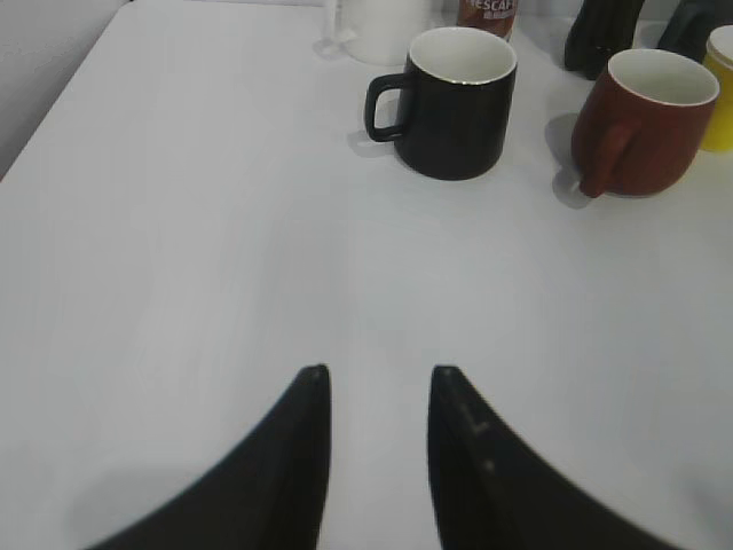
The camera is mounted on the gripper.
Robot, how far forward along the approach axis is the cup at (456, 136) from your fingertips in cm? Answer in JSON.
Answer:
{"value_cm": 31.3}
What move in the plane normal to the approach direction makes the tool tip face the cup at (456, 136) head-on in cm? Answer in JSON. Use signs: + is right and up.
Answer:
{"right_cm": 6.1, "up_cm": 0.6}
